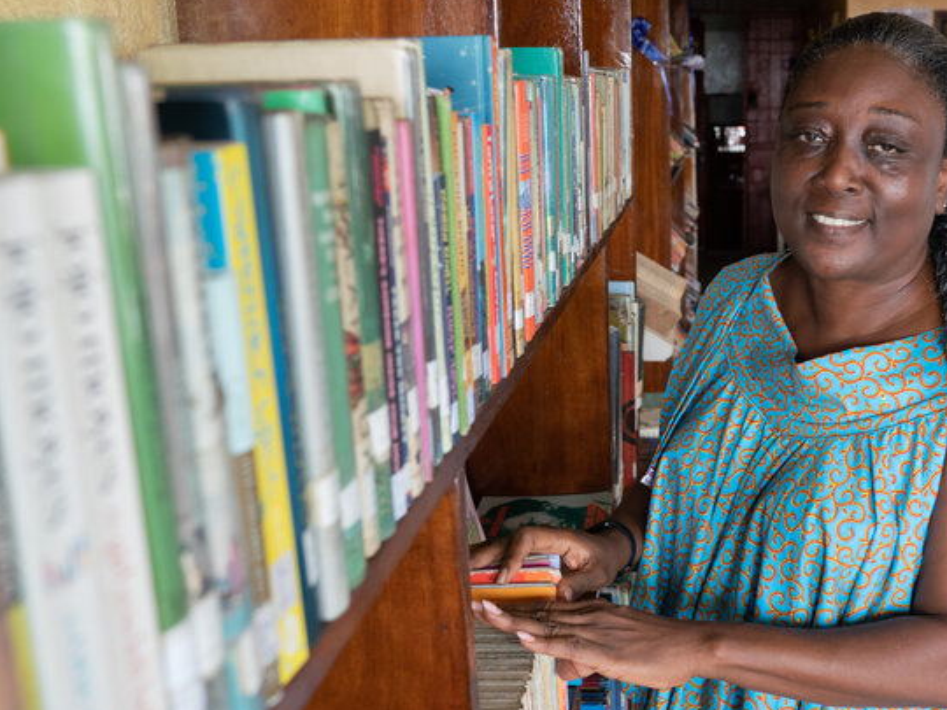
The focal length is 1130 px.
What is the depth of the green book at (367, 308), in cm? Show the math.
Edges: (347, 82), (379, 536)
Physical size ≈ 24.3 cm
Apparent size = √((379 − 347)² + (536 − 82)²) = 455 px
Distance from the camera = focal length × physical size / apparent size = 1130 × 24.3 / 455 = 60.3 cm
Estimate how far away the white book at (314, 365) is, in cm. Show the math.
Edges: (279, 111), (339, 616)
Physical size ≈ 24.4 cm
Apparent size = √((339 − 279)² + (616 − 111)²) = 509 px
Distance from the camera = focal length × physical size / apparent size = 1130 × 24.4 / 509 = 54.2 cm
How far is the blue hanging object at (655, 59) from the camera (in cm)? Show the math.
Edges: (631, 23), (672, 98)
Physical size ≈ 22.7 cm
Apparent size = √((672 − 631)² + (98 − 23)²) = 85 px
Distance from the camera = focal length × physical size / apparent size = 1130 × 22.7 / 85 = 301.8 cm
